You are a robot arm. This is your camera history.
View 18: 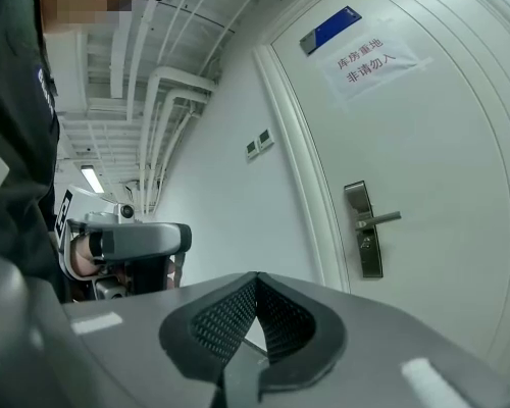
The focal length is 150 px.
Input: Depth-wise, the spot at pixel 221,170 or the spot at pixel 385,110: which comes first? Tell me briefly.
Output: the spot at pixel 385,110
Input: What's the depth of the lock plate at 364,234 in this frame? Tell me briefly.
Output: It's about 43.4cm away.
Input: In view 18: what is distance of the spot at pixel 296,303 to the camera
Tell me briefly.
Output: 6.9cm, roughly.
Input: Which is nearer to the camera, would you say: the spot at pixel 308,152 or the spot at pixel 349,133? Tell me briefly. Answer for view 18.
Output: The spot at pixel 349,133 sits closer.
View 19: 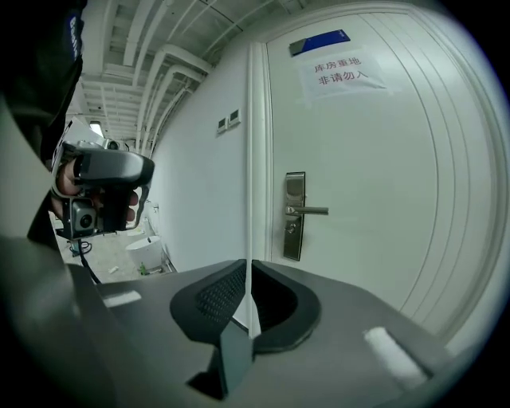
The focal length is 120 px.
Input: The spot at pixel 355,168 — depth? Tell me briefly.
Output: 28.9cm from the camera.
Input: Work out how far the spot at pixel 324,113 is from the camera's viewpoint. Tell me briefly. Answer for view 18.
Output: The spot at pixel 324,113 sits about 49.2cm away.
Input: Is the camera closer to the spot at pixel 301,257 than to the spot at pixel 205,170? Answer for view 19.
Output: Yes.
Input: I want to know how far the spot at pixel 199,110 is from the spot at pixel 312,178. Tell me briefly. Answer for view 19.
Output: About 109.1cm apart.
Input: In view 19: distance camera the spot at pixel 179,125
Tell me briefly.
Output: The depth is 117.8cm.
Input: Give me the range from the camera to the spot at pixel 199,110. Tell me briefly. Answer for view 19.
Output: Roughly 84.6cm from the viewpoint.
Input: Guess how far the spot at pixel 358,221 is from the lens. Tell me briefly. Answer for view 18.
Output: It's roughly 44.5cm from the lens.
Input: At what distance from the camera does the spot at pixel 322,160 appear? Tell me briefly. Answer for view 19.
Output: The camera is 35.2cm from the spot at pixel 322,160.
